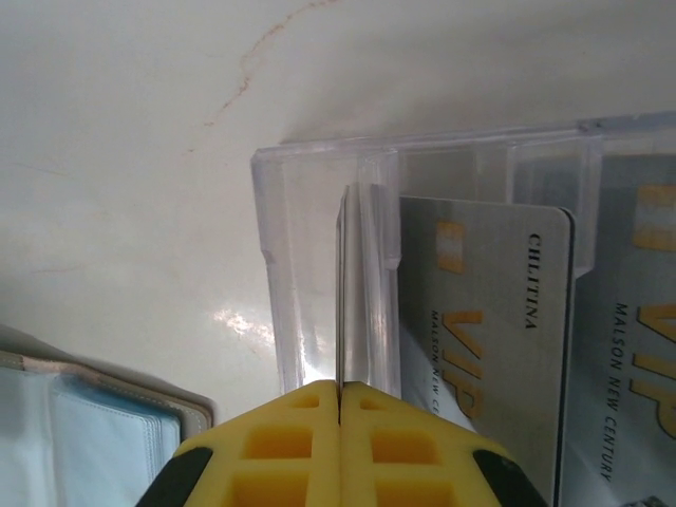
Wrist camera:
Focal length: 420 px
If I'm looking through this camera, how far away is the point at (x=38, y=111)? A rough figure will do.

About 7 inches.

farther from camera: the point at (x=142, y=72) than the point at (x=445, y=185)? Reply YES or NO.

YES.

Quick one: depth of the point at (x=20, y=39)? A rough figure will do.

About 6 inches.

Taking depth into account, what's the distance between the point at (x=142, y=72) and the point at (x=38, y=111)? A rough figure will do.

About 2 inches.

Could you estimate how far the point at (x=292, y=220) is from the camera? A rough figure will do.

About 6 inches.

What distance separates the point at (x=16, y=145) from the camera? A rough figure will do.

About 7 inches.

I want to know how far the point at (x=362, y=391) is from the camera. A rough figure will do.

About 3 inches.

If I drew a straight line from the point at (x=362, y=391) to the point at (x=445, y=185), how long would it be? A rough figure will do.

About 3 inches.

